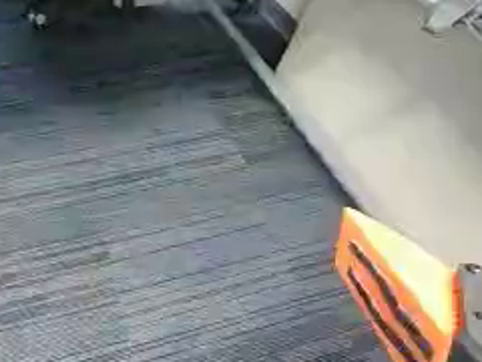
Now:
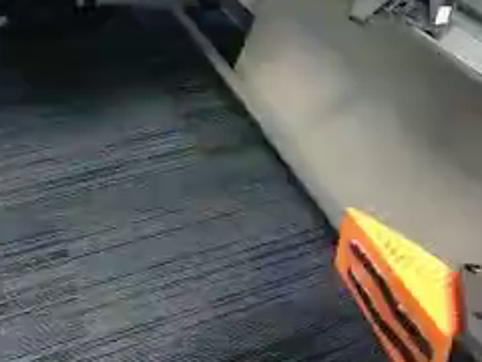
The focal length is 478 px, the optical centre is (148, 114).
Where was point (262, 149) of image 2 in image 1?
[305, 156]
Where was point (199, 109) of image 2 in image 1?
[242, 113]
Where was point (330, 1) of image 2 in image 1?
[385, 9]
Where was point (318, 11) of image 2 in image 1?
[371, 18]
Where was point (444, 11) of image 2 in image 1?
out of view
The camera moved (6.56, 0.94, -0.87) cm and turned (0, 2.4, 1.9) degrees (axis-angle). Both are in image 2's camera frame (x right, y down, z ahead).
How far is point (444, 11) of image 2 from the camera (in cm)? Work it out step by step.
Same point in image 1: out of view, so can't triangulate
Depth ≈ 69.5 cm
